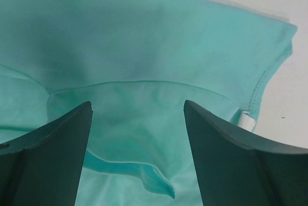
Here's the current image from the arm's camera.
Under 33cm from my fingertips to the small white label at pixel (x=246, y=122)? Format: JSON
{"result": true}
